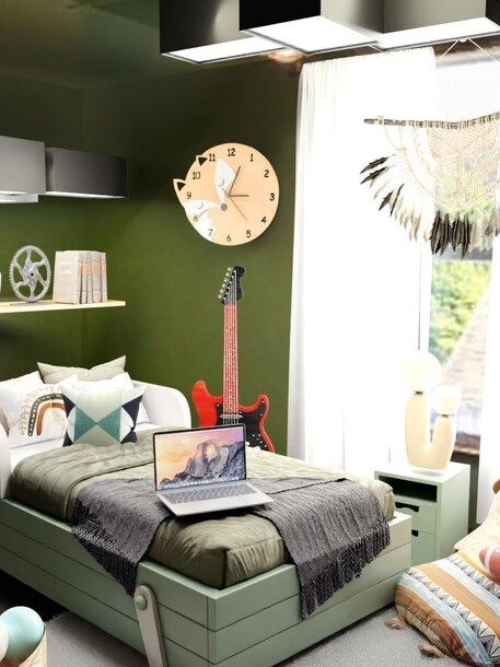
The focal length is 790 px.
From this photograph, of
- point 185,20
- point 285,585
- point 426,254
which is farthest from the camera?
point 426,254

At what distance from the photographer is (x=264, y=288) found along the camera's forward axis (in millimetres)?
4276

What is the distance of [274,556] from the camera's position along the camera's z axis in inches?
104

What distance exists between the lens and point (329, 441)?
404 cm

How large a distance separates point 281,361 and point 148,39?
1.75 metres

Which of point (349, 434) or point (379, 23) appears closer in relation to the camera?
point (379, 23)

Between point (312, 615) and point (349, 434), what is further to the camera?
point (349, 434)

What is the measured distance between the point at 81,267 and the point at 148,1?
1547 mm

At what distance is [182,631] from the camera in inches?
99.4

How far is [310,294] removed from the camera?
160 inches

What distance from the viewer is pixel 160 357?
15.5ft

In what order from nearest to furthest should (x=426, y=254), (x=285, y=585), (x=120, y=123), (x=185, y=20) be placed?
(x=285, y=585) → (x=185, y=20) → (x=426, y=254) → (x=120, y=123)

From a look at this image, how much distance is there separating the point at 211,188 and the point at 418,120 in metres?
1.27

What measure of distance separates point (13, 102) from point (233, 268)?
5.08ft

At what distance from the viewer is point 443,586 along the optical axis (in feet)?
9.60

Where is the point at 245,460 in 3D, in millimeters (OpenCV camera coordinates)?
(-17, 493, 3012)

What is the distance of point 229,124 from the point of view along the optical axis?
4.33 metres

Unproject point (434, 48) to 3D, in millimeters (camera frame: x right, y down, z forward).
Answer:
(863, -1328, 3744)

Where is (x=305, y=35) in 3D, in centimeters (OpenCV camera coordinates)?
(20, -105, 284)

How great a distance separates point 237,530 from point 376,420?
4.90 feet

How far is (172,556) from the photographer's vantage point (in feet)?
8.54

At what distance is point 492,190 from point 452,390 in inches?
34.9
